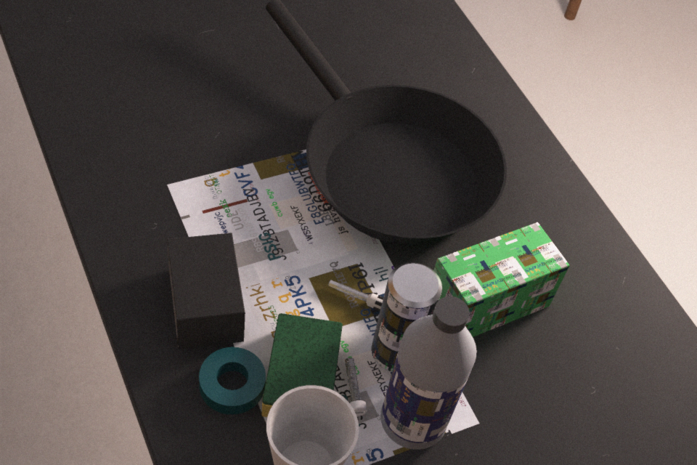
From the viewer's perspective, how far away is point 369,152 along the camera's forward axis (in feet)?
3.978

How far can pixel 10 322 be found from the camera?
68.60 inches

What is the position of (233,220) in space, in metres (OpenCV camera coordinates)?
(-0.133, -0.014, 1.132)

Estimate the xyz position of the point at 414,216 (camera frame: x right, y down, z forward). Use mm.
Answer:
(78, -18, 1159)

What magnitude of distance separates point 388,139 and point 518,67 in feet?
3.772

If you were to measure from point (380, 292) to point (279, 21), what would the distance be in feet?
1.281

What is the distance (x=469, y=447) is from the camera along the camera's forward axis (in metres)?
0.993

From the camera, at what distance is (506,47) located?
2328 millimetres

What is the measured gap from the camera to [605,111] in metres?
2.233

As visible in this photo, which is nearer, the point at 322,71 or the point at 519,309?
the point at 519,309

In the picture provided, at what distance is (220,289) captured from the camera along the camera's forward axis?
1.004 m

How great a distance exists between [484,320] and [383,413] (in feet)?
0.513

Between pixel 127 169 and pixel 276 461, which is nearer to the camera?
pixel 276 461

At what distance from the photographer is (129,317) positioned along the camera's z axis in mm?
1041

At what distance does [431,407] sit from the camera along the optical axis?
912 mm

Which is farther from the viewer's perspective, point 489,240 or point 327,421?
point 489,240

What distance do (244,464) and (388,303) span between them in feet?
0.691
